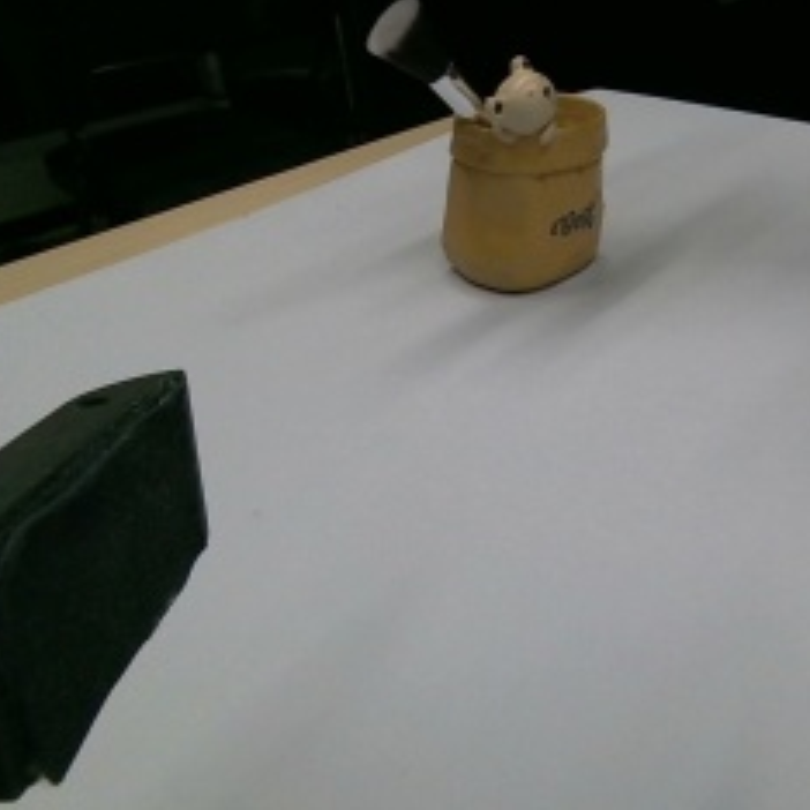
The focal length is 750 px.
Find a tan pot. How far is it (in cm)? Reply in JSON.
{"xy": [524, 202], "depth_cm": 34.9}
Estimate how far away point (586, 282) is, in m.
0.385
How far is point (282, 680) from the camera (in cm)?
20.0
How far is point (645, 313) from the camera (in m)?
0.361
